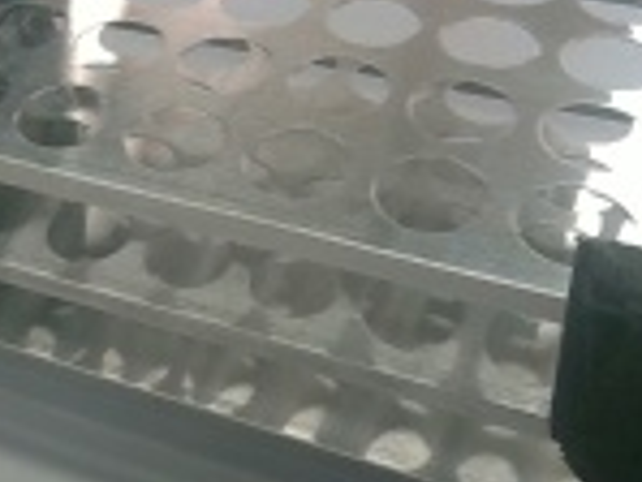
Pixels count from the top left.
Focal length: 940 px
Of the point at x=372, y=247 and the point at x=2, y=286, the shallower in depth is the point at x=372, y=247.
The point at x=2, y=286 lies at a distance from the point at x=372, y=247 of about 10 centimeters.
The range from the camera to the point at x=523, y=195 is 16 centimeters.
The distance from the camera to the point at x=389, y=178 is 16 centimeters.
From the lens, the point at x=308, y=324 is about 17 centimeters away.
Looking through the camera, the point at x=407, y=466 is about 18 centimeters away.
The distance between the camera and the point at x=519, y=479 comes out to 18 centimeters.
